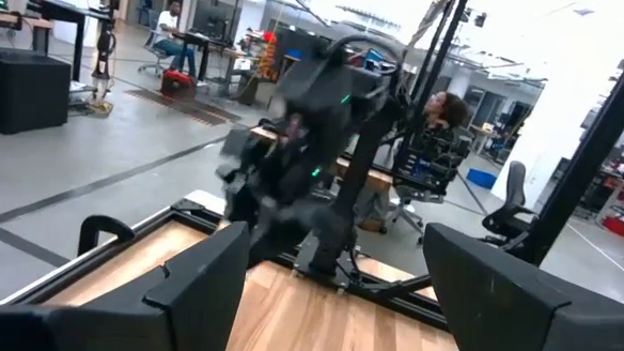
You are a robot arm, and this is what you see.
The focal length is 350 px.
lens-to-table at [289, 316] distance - 64 cm.
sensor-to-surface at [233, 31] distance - 525 cm.
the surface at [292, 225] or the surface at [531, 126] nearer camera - The surface at [292, 225].
